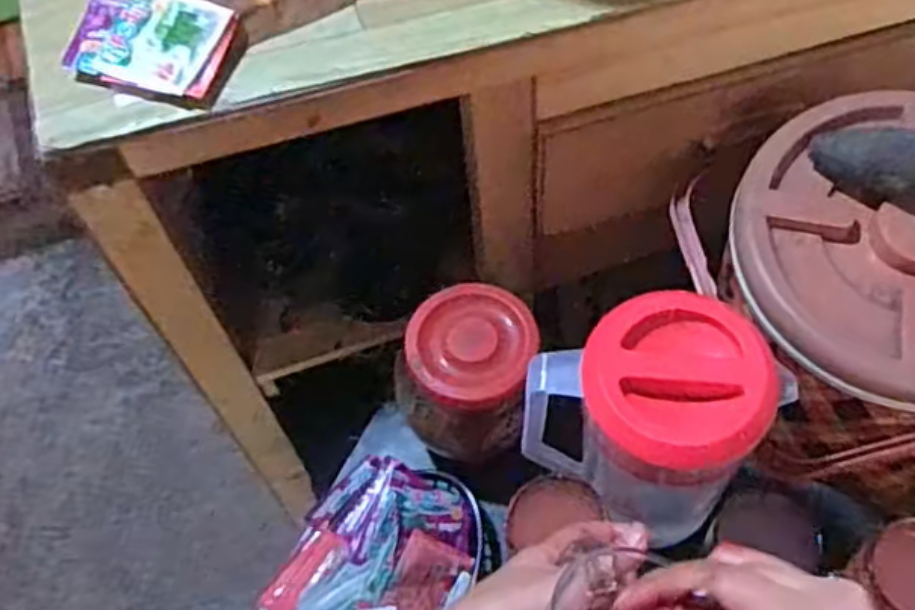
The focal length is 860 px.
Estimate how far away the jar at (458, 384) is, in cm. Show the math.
Opposite edges: (467, 282), (467, 464)
True size: about 15.0 cm
Apparent size = 464 - 282 = 182 px
Depth = focal length * true size / apparent size = 860 * 15.0 / 182 = 70.9 cm
